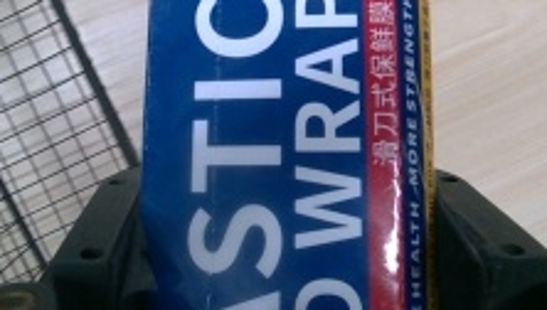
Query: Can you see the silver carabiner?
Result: No
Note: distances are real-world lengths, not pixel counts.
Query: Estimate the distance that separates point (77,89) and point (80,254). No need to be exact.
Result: About 0.23 m
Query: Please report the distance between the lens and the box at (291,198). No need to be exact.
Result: About 0.08 m
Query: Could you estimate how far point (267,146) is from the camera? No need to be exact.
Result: About 0.08 m
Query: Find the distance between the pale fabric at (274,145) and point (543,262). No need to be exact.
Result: Pale fabric not visible
